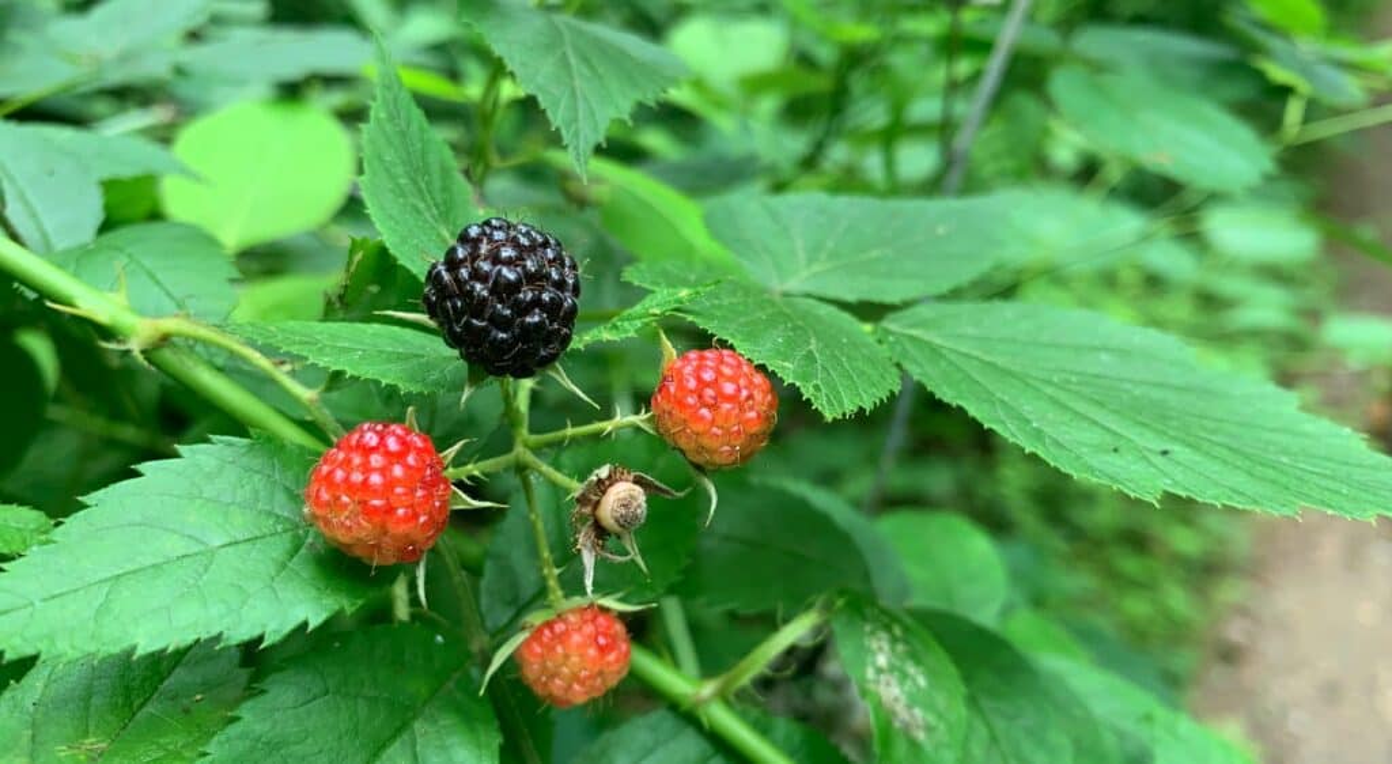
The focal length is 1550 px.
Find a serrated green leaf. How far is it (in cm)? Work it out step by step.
Pixel: (859, 244)
Opposite edges: (711, 233), (1001, 246)
Apparent span = √((1001 - 711)² + (246 - 233)²) = 290 px
Physical span ≈ 3.4 cm
Depth = focal length · physical span / apparent span = 1550 · 3.4 / 290 = 18.2 cm
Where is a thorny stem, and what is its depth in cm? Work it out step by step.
Pixel: (529, 491)
Opposite edges: (510, 379), (558, 608)
Apparent span = √((558 - 510)² + (608 - 379)²) = 234 px
Physical span ≈ 2.0 cm
Depth = focal length · physical span / apparent span = 1550 · 2.0 / 234 = 13.2 cm
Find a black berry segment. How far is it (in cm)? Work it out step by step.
Pixel: (505, 297)
Opposite edges: (460, 231), (549, 363)
Apparent span = √((549 - 460)² + (363 - 231)²) = 159 px
Physical span ≈ 1.3 cm
Depth = focal length · physical span / apparent span = 1550 · 1.3 / 159 = 12.7 cm
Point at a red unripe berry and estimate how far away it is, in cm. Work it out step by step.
Pixel: (381, 492)
Opposite edges: (317, 464), (446, 524)
Apparent span = √((446 - 317)² + (524 - 464)²) = 142 px
Physical span ≈ 1.1 cm
Depth = focal length · physical span / apparent span = 1550 · 1.1 / 142 = 12.0 cm
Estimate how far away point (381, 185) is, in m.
0.138
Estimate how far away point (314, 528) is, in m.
0.127
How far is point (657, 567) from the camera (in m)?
0.144
